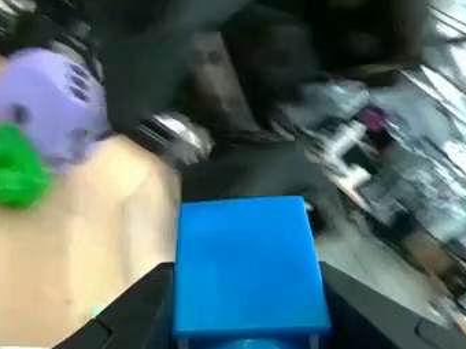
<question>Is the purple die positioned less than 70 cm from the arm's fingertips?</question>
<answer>Yep</answer>
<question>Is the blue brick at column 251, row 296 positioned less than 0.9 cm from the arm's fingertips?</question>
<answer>Nope</answer>
